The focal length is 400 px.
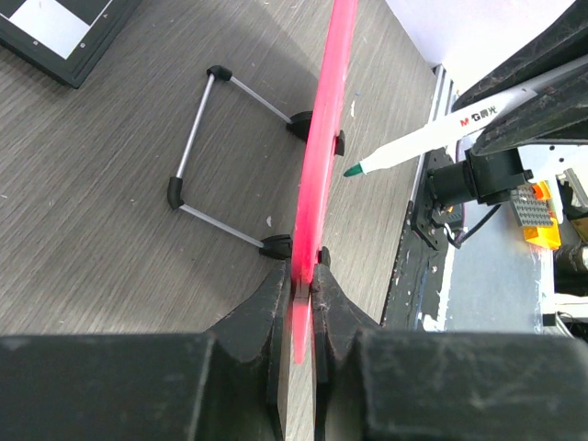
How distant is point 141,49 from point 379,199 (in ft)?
1.080

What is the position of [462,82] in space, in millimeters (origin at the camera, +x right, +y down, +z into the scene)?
(348, -285, 807)

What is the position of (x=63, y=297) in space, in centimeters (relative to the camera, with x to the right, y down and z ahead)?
(-14.8, 4.9, 25.7)

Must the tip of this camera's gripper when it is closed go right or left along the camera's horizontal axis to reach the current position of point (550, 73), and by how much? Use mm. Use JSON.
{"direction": "right", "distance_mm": 96}

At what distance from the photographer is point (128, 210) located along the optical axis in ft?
0.977

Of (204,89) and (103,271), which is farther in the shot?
(204,89)

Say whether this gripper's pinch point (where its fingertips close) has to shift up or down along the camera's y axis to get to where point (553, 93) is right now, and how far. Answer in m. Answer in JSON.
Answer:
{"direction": "up", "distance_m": 0.063}

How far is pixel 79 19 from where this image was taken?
285 mm

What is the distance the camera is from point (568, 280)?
10.968ft

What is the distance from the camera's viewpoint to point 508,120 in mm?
143

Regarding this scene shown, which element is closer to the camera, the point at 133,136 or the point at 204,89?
the point at 133,136

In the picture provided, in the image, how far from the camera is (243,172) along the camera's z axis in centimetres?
38.0

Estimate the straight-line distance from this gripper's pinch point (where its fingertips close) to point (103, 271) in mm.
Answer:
185

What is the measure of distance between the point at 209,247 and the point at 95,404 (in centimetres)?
31.1

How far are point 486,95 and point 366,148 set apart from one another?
1.274 feet

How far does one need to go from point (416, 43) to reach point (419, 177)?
12.11 inches

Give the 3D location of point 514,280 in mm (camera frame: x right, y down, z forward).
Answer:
(453, 124, 796)

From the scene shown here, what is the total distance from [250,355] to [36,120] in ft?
0.911

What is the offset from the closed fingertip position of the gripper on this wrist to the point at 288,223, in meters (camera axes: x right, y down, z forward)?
(-0.007, -0.015, 0.256)

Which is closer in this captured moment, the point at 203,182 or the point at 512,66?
the point at 512,66

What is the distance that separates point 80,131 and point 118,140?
0.026 m

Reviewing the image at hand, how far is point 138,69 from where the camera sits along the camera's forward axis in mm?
330

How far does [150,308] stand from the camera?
0.960 feet

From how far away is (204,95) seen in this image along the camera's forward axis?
367 mm

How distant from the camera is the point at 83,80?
0.279 m

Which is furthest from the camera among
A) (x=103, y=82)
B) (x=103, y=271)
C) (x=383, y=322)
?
(x=383, y=322)

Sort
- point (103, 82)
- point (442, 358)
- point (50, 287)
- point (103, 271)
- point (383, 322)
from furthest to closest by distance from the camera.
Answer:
point (383, 322)
point (103, 82)
point (103, 271)
point (50, 287)
point (442, 358)
